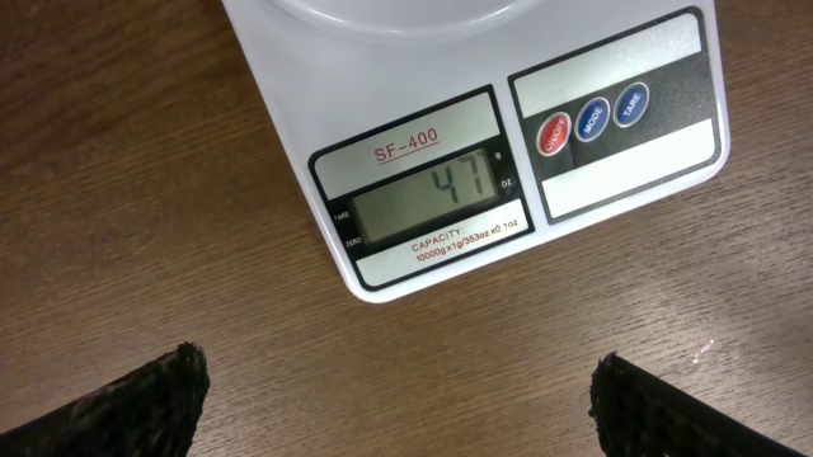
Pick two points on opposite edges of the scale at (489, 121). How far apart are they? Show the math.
Real size ≈ 16.2 cm
Opposite edges: (286, 151), (728, 151)
Apparent size = 728 - 286 = 442 px
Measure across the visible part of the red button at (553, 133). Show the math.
Real size ≈ 1.6 cm
Opposite edges: (543, 155), (564, 113)
Apparent size = √((564 - 543)² + (155 - 113)²) = 47 px
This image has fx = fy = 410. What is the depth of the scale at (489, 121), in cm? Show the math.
Depth = focal length · real size / apparent size = 410 · 16.2 / 442 = 15.0 cm
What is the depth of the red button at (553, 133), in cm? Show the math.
Depth = focal length · real size / apparent size = 410 · 1.6 / 47 = 14.0 cm
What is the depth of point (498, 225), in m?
0.155
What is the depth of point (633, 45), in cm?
14.0
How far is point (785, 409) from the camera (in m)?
0.187
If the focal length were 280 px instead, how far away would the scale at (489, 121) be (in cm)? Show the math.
Depth = focal length · real size / apparent size = 280 · 16.2 / 442 = 10.3 cm
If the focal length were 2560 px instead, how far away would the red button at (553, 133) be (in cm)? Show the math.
Depth = focal length · real size / apparent size = 2560 · 1.6 / 47 = 87.1 cm
